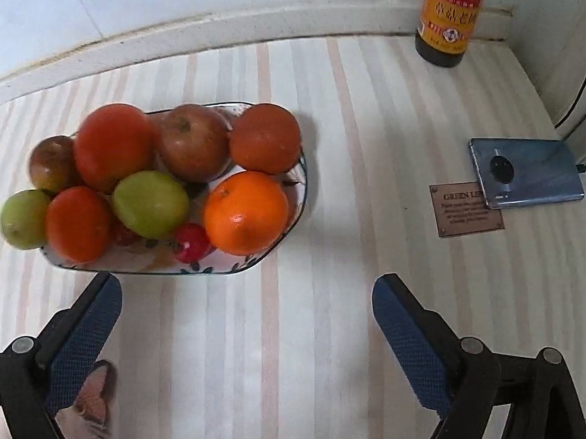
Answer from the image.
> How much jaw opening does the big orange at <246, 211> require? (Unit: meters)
0.060
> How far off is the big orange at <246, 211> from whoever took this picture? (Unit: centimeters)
21.4
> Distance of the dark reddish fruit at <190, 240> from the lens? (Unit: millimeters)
237
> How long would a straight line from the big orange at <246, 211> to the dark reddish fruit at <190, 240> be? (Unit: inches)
2.1
